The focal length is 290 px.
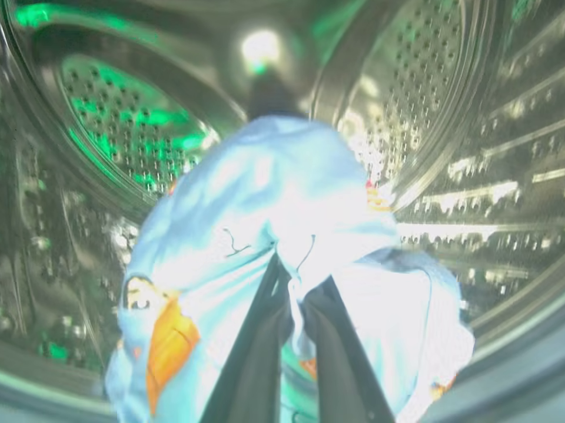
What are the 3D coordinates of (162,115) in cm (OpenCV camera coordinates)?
(-13.9, -11.2, 35.1)

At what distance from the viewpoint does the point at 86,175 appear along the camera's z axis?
0.36m

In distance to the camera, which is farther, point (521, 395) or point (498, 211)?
point (498, 211)

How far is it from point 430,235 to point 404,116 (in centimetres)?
15.7

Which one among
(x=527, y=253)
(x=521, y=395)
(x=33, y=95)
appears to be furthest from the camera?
(x=33, y=95)

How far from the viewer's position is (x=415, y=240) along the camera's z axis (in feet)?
1.18

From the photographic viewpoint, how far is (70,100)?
1.093 ft

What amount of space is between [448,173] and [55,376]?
1.354ft

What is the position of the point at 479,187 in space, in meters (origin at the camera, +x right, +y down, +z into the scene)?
(0.223, -0.027, 0.310)

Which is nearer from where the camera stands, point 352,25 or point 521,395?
point 521,395

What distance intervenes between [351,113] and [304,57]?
0.283 feet

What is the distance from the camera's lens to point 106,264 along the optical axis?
0.31 meters

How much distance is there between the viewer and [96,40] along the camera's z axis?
301 millimetres

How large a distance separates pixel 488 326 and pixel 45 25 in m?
0.44

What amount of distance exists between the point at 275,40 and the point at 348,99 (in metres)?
0.11

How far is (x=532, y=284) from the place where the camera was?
0.468 feet

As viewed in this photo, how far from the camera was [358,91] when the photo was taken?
0.34 meters

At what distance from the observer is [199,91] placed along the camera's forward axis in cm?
33.2

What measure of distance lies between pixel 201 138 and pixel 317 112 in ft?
0.47

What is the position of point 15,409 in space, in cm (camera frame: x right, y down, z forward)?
(-11.9, 8.8, 12.5)

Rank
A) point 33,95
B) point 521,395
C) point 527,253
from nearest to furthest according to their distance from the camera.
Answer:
point 521,395
point 527,253
point 33,95

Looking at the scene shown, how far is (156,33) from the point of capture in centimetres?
29.7

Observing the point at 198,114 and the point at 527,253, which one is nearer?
the point at 527,253
